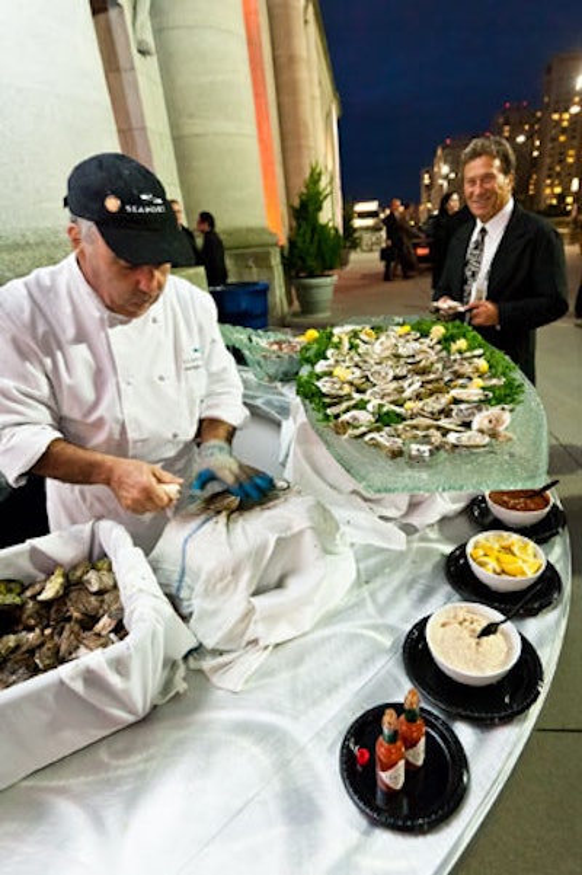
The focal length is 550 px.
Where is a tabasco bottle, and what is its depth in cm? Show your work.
Location: (389, 757)
Endpoints: (384, 802), (392, 708)
Apparent size = √((392 - 384)² + (802 - 708)²) = 94 px
Real size ≈ 12.6 cm
Depth = focal length · real size / apparent size = 550 · 12.6 / 94 = 73.7 cm
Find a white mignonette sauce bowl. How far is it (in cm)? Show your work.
Location: (469, 647)
Endpoints: (429, 619), (512, 667)
Apparent size = √((512 - 429)² + (667 - 619)²) = 96 px
Real size ≈ 15.8 cm
Depth = focal length · real size / apparent size = 550 · 15.8 / 96 = 90.5 cm
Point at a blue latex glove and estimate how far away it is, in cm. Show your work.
Location: (227, 475)
Endpoints: (197, 463), (269, 491)
Apparent size = √((269 - 197)² + (491 - 463)²) = 77 px
Real size ≈ 15.8 cm
Depth = focal length · real size / apparent size = 550 · 15.8 / 77 = 112.9 cm
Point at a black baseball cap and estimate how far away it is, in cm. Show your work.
Location: (127, 208)
Endpoints: (80, 163), (178, 261)
Apparent size = √((178 - 80)² + (261 - 163)²) = 139 px
Real size ≈ 25.1 cm
Depth = focal length · real size / apparent size = 550 · 25.1 / 139 = 99.3 cm
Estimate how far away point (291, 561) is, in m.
1.013
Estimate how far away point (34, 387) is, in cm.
114.8
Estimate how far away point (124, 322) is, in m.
1.208
